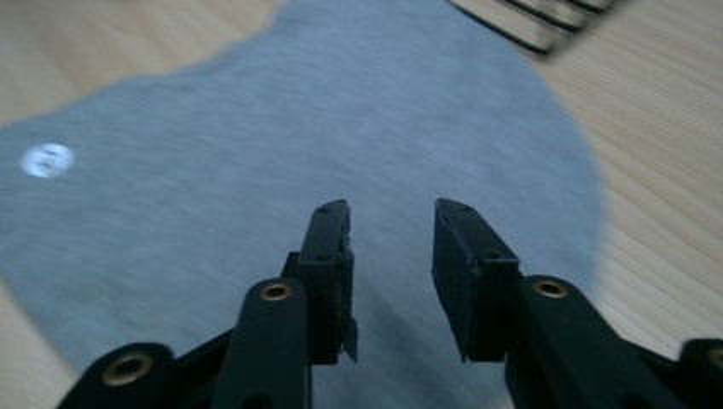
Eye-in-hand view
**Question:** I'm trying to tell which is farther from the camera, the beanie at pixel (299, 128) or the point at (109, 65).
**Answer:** Looks like the point at (109, 65).

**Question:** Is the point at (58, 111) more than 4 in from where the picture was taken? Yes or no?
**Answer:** yes

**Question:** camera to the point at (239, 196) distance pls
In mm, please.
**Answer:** Approximately 162 mm.

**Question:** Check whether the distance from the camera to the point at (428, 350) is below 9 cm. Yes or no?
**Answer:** no

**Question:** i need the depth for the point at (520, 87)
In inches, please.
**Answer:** That's 7.8 in.

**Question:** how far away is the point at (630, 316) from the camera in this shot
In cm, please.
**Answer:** 13.3 cm from the camera.

